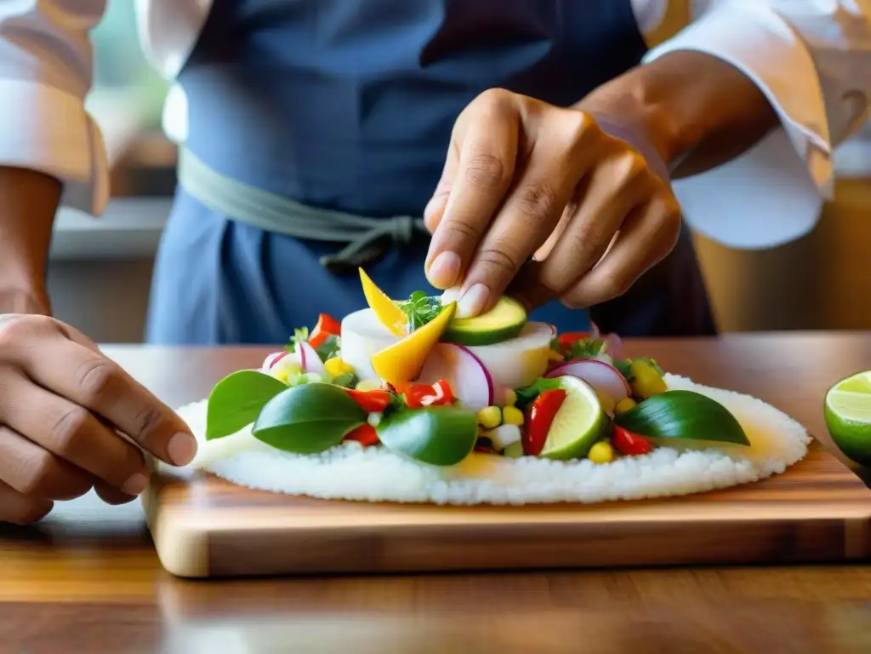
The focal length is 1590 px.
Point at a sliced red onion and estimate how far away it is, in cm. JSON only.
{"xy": [595, 376], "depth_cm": 80.3}
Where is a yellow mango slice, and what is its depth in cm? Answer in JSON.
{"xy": [411, 351], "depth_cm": 77.6}
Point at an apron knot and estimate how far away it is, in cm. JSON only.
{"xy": [373, 243], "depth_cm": 105.6}
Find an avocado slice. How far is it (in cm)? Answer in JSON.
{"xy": [487, 325], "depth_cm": 79.7}
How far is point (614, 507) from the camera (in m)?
0.721
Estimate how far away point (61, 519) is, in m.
0.749
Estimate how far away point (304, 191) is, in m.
1.068
